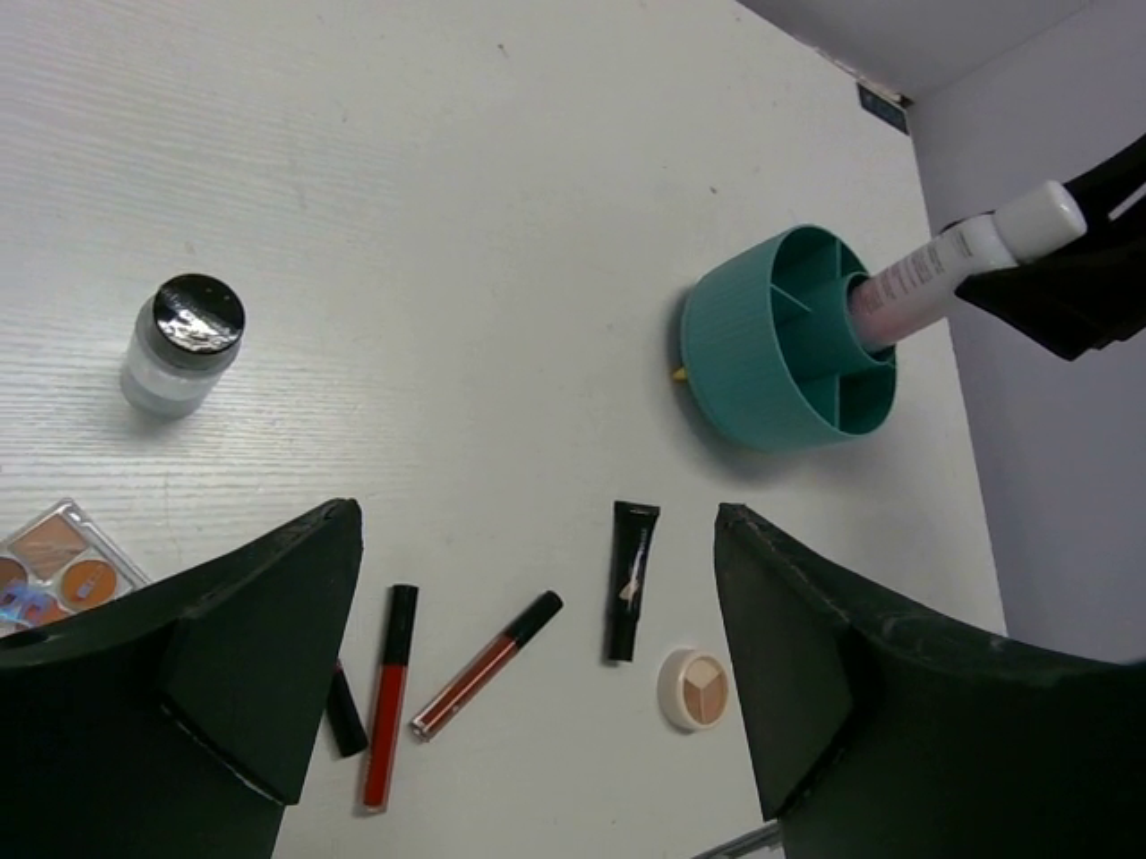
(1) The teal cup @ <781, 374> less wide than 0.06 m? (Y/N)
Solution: N.
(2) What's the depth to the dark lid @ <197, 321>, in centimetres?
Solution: 23.9 cm or so.
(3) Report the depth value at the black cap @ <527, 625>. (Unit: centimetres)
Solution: Close to 38.4 cm.
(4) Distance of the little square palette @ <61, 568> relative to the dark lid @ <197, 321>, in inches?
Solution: Just about 4.8 in.
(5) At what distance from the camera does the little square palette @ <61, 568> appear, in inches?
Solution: 10.8 in, roughly.
